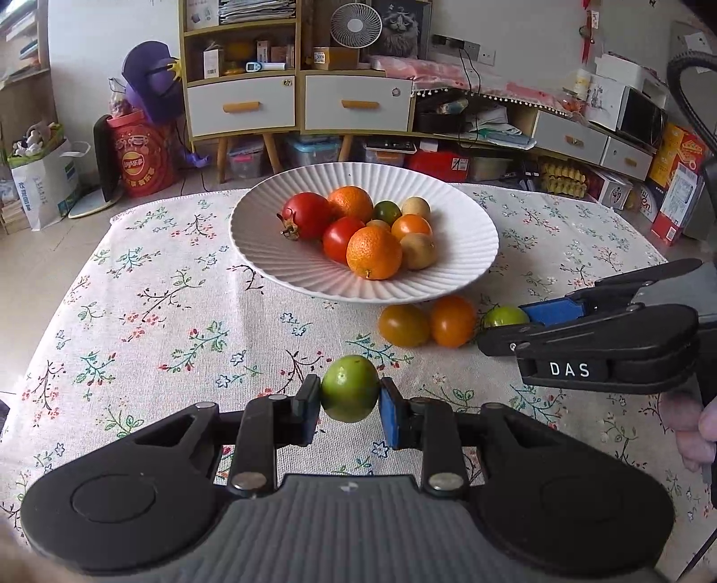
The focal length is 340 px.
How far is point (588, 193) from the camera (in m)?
1.295
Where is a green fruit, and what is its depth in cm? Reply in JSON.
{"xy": [351, 388], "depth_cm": 13.6}
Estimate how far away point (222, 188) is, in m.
1.059
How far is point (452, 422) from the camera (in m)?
0.089
